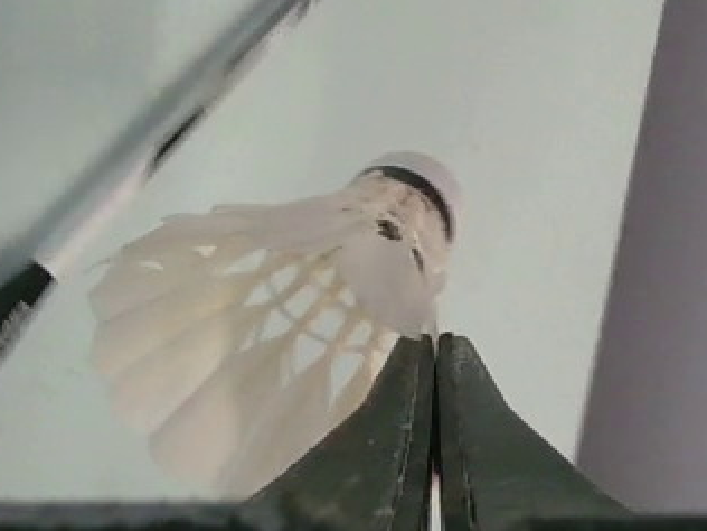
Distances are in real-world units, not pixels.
- What's the distance between the spot at <576, 32> and the spot at <144, 144>?
- ~21.5 cm
- Out of the spot at <576, 32> and the spot at <198, 124>, which one is the farther away?
- The spot at <576, 32>
- Is the spot at <36, 435> nearer to the camera than the spot at <475, 337>, or the other way round?
- The spot at <36, 435>
